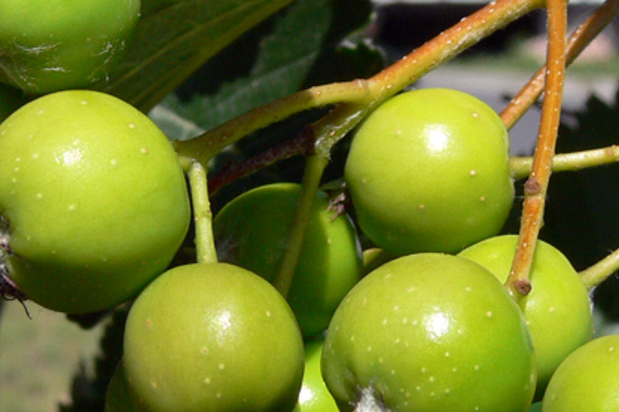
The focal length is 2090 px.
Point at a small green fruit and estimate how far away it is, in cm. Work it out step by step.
Location: (79, 201)
Endpoints: (57, 311), (101, 94)
Size in the image = √((101 − 57)² + (311 − 94)²) = 221 px
True size ≈ 1.2 cm
Depth = focal length × true size / size in the image = 2090 × 1.2 / 221 = 11.3 cm
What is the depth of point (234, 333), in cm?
11.5
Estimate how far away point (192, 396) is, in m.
0.114
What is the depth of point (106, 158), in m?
0.116
